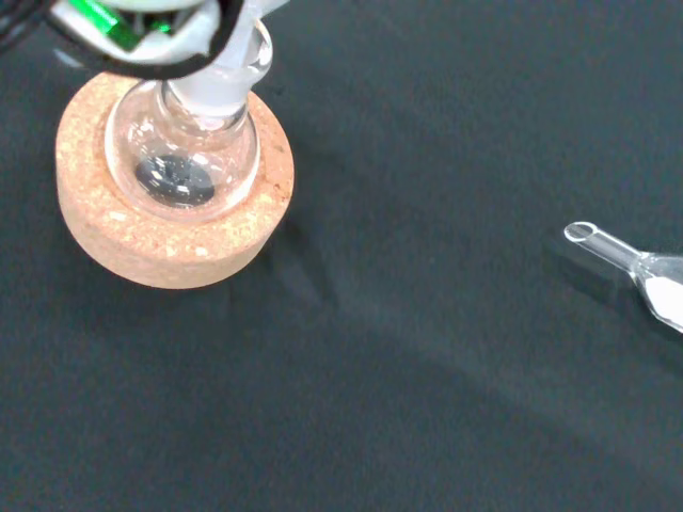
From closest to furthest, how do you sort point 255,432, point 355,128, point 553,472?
1. point 255,432
2. point 553,472
3. point 355,128

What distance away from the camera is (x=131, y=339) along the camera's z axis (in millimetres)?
223

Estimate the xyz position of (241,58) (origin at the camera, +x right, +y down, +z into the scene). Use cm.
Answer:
(-2.7, -5.2, 17.1)

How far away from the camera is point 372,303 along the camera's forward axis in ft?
0.864

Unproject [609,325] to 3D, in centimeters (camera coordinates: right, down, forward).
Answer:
(12.3, 3.2, 30.5)

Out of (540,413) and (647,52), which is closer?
(540,413)

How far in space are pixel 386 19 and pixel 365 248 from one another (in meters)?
0.128

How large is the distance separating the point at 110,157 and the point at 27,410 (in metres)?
0.083

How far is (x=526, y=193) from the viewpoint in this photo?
1.043 ft

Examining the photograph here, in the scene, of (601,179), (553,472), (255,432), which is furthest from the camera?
(601,179)

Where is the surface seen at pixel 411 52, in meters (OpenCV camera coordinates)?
(0.033, -0.102, 0.324)

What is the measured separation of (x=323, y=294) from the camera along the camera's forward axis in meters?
0.256

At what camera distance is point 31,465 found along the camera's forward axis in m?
0.199

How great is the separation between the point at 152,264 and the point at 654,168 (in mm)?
279

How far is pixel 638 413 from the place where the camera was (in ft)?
0.960

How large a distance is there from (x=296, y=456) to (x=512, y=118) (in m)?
0.203

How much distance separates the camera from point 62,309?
8.61 inches

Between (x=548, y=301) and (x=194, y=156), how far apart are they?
17.4 cm

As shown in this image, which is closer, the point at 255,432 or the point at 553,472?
the point at 255,432

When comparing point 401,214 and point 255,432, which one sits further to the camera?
point 401,214

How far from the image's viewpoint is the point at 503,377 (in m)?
0.273

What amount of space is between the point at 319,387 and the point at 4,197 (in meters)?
0.128

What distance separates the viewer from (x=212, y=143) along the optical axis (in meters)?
0.203
